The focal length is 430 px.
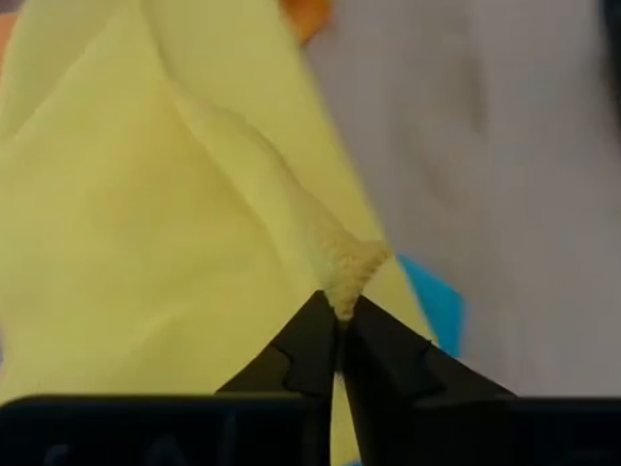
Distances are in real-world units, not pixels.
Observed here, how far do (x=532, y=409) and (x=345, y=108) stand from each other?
211 millimetres

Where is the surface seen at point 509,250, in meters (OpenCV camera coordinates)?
(0.093, 0.008, 0.202)

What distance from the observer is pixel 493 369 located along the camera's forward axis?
192 millimetres

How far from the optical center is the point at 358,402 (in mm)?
83

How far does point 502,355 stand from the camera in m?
0.193

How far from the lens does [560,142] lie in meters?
0.210

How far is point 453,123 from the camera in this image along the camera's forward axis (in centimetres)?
22.0

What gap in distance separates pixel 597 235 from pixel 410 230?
0.084m

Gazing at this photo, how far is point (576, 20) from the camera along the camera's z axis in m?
0.223

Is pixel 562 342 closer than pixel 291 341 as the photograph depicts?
No

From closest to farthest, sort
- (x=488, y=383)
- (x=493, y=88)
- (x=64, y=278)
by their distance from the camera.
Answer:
(x=488, y=383), (x=64, y=278), (x=493, y=88)

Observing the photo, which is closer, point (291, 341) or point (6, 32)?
point (291, 341)

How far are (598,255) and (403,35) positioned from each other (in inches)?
5.79

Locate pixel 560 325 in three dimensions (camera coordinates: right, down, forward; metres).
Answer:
(0.111, 0.041, 0.192)

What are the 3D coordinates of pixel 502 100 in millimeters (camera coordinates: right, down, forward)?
(96, -66, 219)

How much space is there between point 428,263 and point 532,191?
6.0 cm

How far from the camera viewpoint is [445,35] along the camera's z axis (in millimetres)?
232

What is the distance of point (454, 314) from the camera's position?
190mm

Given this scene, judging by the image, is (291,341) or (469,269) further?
(469,269)

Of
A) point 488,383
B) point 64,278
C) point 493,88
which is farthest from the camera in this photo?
point 493,88

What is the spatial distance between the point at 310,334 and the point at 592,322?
16.9 cm

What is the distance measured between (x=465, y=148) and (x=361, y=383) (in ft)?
0.549

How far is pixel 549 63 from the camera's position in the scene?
22.0 centimetres
